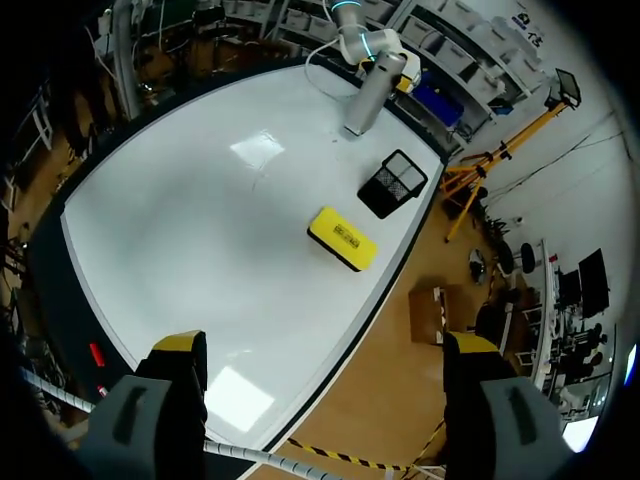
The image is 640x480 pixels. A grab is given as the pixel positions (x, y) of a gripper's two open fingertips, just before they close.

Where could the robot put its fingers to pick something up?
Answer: [[378, 163], [412, 202]]

